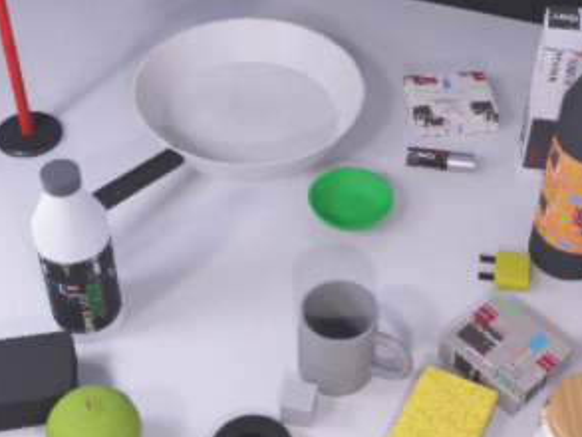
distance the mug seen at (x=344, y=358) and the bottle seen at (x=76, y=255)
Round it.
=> Close to 23 cm.
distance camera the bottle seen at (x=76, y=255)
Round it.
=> It's roughly 88 cm from the lens.
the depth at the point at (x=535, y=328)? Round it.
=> The camera is 94 cm from the point at (x=535, y=328).
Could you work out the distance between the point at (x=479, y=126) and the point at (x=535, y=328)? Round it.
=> 28 cm or so.
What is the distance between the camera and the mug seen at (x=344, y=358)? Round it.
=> Roughly 88 cm from the viewpoint.
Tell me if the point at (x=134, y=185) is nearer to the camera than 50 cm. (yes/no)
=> no
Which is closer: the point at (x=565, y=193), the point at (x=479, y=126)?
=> Looks like the point at (x=565, y=193).
